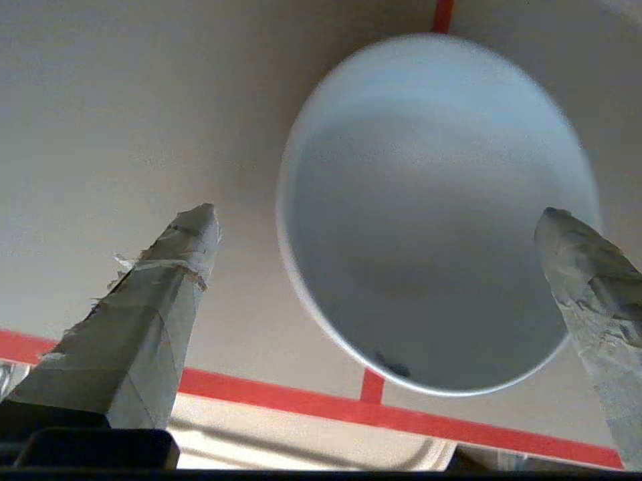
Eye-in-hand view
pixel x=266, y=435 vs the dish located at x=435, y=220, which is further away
Pixel x=266, y=435 is the more distant one.

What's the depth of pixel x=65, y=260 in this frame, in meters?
Pixel x=65, y=260 sits about 0.153 m away.

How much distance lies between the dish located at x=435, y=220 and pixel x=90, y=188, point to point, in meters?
0.129 m

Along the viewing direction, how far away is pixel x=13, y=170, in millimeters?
Approximately 152 mm.

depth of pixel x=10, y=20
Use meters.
That's 0.157 m.

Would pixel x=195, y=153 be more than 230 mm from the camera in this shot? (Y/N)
N

